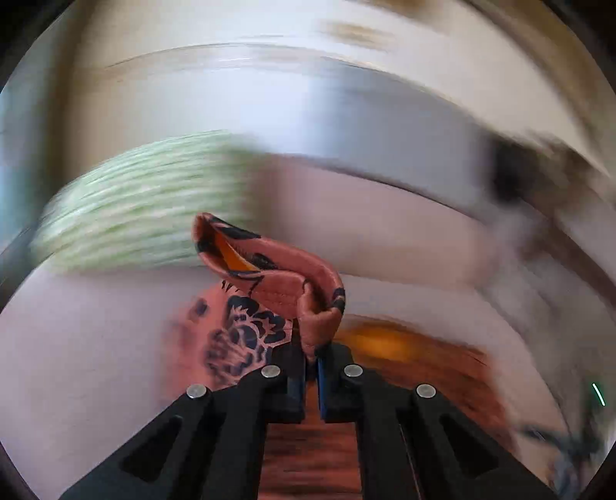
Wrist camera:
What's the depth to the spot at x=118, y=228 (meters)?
0.361
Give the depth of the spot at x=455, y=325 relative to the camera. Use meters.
0.444
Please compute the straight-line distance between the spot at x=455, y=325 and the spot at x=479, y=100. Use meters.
0.826
